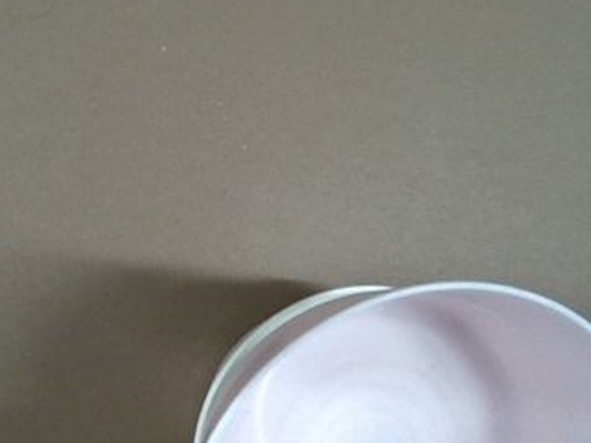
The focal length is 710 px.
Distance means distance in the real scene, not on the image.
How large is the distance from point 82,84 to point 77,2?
0.092 ft

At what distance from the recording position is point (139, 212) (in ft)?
0.833

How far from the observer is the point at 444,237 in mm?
290

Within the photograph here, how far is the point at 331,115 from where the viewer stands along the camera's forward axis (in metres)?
0.277

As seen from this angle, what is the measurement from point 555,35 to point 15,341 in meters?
0.244

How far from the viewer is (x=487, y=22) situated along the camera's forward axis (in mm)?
298

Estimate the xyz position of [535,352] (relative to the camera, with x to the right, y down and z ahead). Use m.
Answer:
(0.066, 0.037, 0.200)

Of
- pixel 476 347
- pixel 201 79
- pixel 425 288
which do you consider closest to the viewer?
pixel 425 288

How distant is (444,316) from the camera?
0.673ft

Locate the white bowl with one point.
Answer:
(256, 354)

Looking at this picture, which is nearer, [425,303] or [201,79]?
[425,303]

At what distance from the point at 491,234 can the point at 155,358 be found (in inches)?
5.67

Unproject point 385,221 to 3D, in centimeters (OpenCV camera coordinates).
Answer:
(3.5, 0.1, 28.2)

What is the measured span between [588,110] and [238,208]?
15.5 centimetres

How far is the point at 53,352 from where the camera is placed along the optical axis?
9.54 inches

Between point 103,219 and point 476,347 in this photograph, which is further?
point 103,219

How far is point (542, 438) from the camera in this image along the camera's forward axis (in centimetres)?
20.2

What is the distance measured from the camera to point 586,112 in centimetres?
31.1
